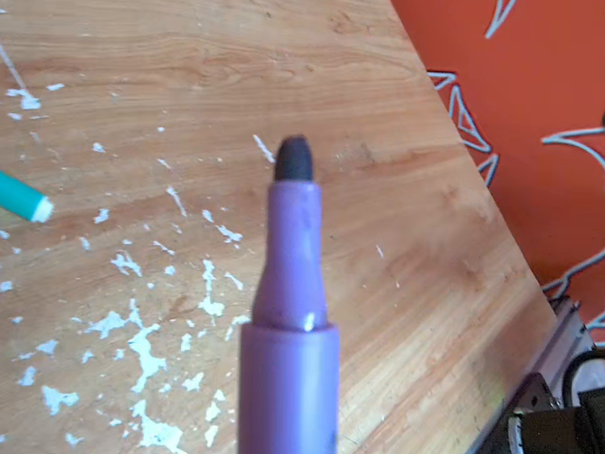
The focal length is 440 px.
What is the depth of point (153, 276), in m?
0.266
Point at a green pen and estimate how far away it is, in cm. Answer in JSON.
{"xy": [26, 205], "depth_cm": 22.5}
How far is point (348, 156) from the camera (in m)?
0.431
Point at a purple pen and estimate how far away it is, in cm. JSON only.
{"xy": [289, 341], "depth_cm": 5.9}
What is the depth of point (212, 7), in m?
0.387
